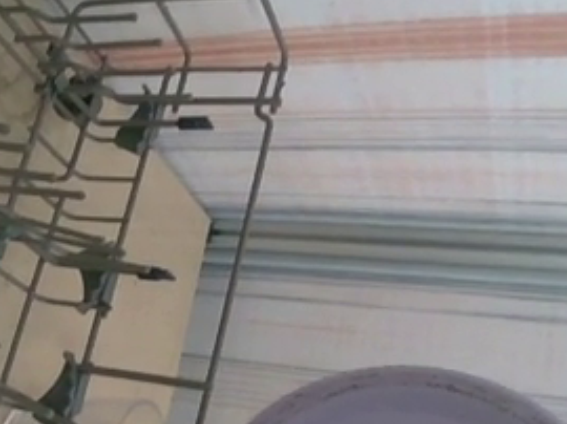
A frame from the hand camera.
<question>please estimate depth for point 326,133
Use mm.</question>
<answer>709 millimetres</answer>
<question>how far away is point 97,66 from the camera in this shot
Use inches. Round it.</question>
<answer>24 inches</answer>
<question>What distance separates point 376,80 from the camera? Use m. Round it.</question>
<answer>0.63 metres</answer>
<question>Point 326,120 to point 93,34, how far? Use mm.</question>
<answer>204 millimetres</answer>
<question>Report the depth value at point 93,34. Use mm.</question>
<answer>598 millimetres</answer>
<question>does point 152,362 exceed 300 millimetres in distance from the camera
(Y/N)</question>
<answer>Y</answer>
